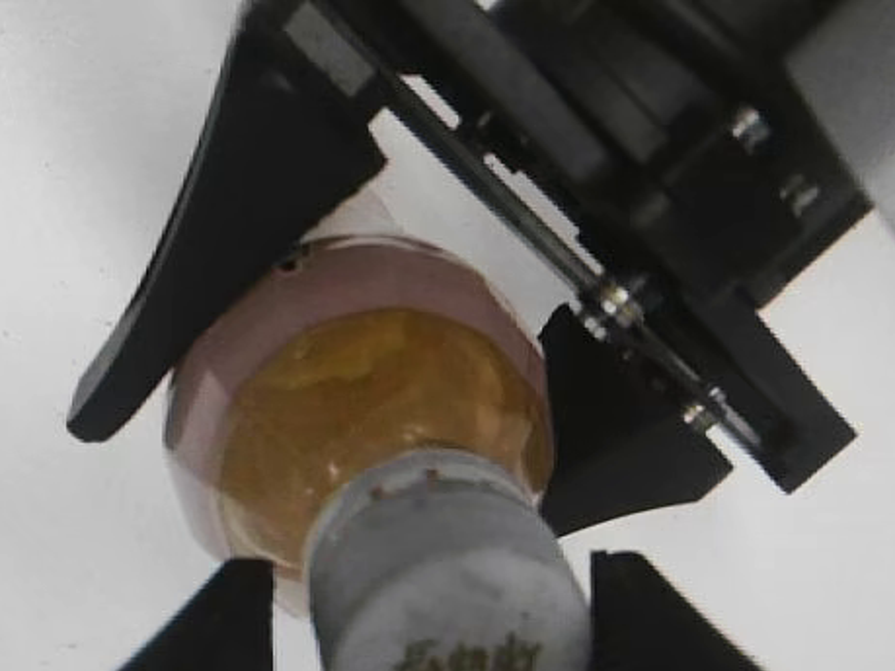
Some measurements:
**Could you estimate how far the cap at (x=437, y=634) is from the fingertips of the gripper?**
22 mm

